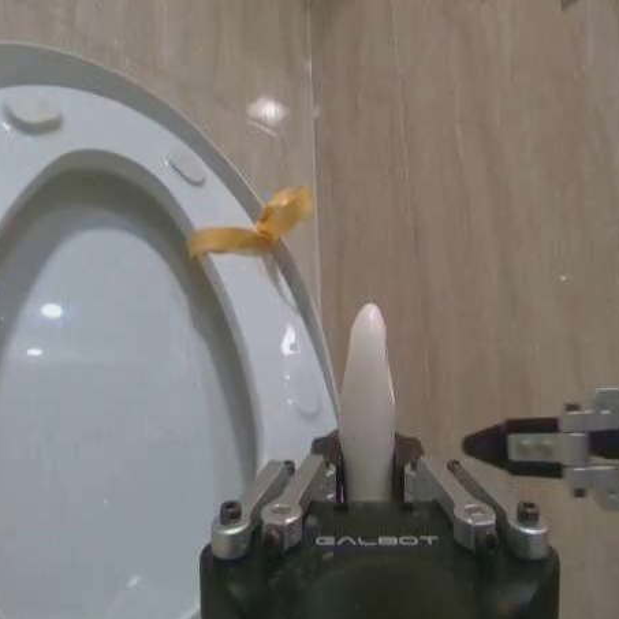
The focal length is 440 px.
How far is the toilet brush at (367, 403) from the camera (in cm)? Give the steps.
Physical size ≈ 2.2 cm
Edge pixels: (340, 403), (395, 403)
Apparent size = 395 − 340 = 55 px
Distance = focal length × physical size / apparent size = 440 × 2.2 / 55 = 17.6 cm
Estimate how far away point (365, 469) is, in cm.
16.8
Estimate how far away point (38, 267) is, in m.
0.355
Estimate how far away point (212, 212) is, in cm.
43.4
